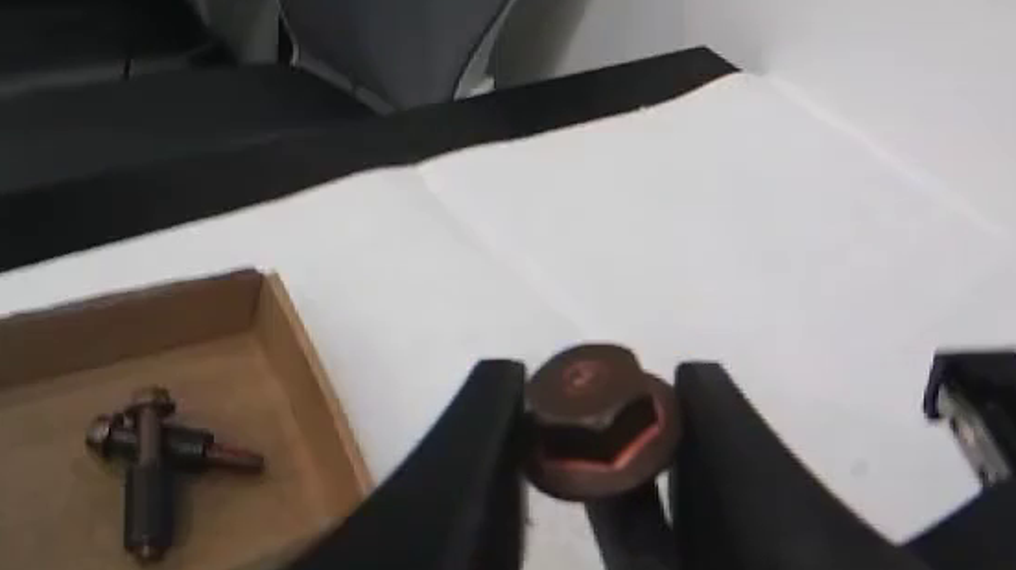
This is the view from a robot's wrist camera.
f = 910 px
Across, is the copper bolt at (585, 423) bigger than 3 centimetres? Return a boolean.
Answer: false
